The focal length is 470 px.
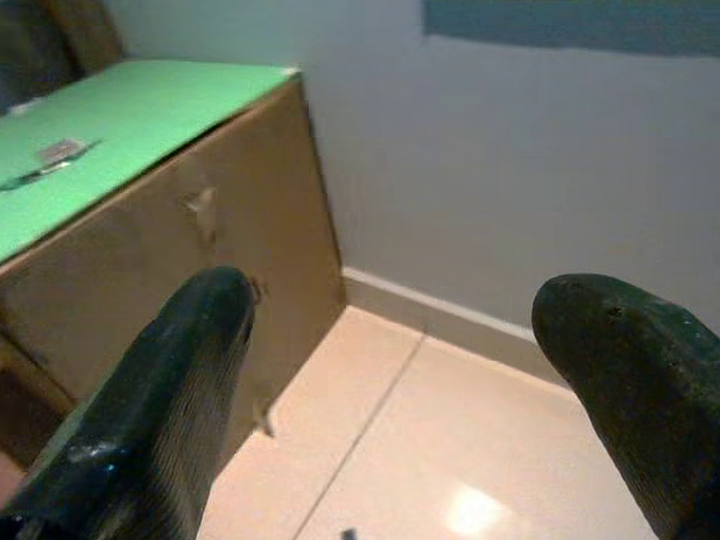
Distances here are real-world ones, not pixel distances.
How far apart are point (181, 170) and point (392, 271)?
46.6 centimetres

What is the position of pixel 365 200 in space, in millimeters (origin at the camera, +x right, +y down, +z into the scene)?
(8, -119, 803)

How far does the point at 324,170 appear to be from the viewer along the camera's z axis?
81.4cm

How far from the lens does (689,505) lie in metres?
0.065

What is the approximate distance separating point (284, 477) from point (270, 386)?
0.148 metres

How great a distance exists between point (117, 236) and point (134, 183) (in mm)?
60

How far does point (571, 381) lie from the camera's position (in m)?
0.091

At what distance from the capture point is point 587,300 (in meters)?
0.084

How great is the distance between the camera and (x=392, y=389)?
33.78 inches

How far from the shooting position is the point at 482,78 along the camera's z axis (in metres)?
0.515

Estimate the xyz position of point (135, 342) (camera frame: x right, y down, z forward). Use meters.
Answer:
(-0.033, 0.011, 0.070)

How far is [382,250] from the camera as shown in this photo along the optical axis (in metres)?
0.868

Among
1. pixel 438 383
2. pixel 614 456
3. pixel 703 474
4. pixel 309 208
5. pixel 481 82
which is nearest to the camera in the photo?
pixel 703 474

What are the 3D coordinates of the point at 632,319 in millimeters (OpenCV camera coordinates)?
(43, 8, 74)

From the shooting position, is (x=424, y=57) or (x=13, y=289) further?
(x=424, y=57)

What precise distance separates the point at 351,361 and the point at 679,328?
2.836 feet

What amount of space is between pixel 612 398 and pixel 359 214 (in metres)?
0.771

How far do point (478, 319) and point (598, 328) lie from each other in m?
0.758

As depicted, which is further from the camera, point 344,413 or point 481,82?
point 344,413

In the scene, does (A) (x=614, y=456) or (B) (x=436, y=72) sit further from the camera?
(B) (x=436, y=72)

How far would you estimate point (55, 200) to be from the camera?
0.509 meters

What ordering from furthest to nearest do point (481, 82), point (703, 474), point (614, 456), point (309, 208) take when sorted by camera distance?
point (309, 208) → point (481, 82) → point (614, 456) → point (703, 474)

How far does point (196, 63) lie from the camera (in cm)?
78.8
